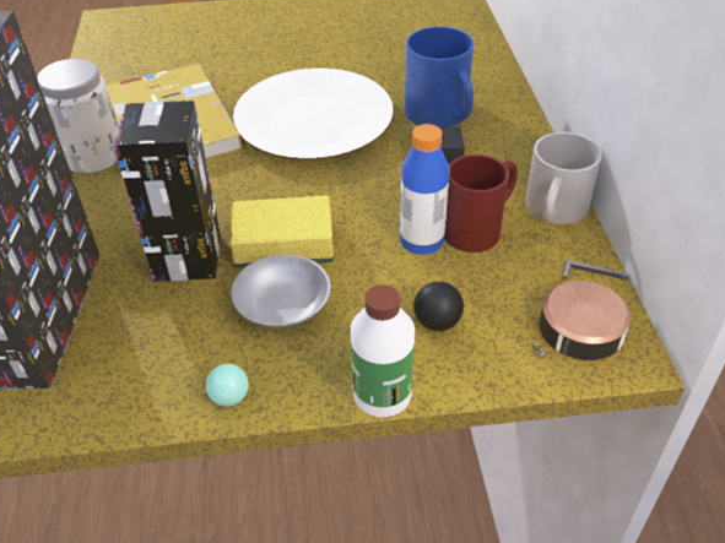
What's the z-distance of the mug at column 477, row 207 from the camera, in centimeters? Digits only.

84.3

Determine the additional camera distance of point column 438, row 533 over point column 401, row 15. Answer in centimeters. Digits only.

34.9

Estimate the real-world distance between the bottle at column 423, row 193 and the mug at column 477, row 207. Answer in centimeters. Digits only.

6.3

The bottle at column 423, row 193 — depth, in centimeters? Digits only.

82.6

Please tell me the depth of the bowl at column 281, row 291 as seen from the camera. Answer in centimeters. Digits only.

84.6

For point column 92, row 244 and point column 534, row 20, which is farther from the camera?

point column 534, row 20

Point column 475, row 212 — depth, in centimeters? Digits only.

84.8

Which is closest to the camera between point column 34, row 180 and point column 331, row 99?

point column 34, row 180

